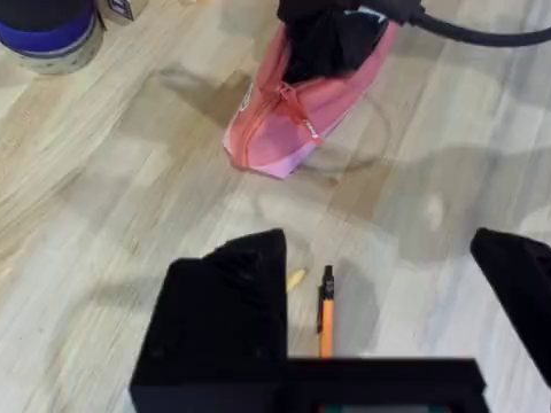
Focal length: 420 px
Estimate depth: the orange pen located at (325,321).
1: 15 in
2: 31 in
1

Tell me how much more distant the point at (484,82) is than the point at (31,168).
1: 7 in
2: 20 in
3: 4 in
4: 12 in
3

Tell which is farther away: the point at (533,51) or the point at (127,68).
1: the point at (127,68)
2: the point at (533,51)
2

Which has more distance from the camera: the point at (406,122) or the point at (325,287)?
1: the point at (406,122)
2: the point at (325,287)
1

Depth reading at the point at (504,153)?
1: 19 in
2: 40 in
1

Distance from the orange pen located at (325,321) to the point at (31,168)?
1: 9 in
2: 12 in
2

